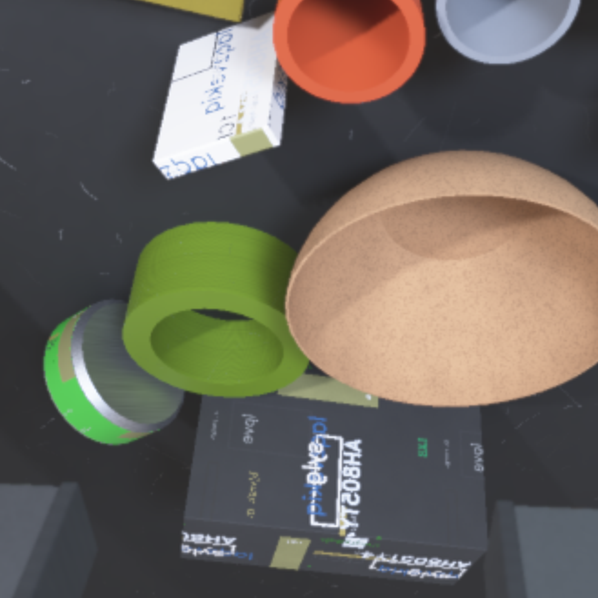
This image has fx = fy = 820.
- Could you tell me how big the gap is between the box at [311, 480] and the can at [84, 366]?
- approx. 0.4 inches
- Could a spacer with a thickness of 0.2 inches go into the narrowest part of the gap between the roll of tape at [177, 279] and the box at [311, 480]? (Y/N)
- Y
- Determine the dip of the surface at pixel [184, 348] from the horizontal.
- approx. 90°
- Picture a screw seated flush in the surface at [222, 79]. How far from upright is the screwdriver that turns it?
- approx. 90°
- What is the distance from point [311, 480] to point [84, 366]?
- approx. 6.0 inches
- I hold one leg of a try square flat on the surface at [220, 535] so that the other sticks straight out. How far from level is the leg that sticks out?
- approx. 90°
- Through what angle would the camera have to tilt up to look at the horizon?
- approx. 38°
